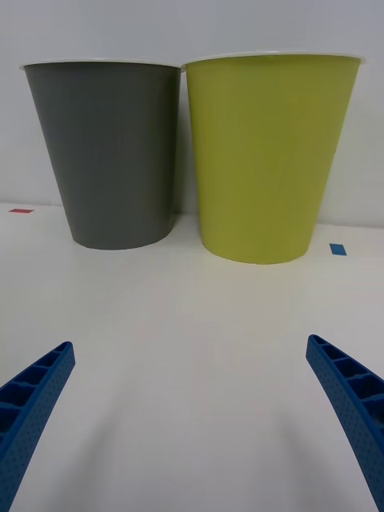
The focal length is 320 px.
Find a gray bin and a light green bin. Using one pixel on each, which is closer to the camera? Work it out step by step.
Gray bin: at (111, 146), depth ≈ 36.9 cm
Light green bin: at (264, 148), depth ≈ 33.0 cm
Depths: 33.0 < 36.9
Closer: light green bin
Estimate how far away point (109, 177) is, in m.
0.388
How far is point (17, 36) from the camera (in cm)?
48.6
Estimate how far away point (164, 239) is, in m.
0.476
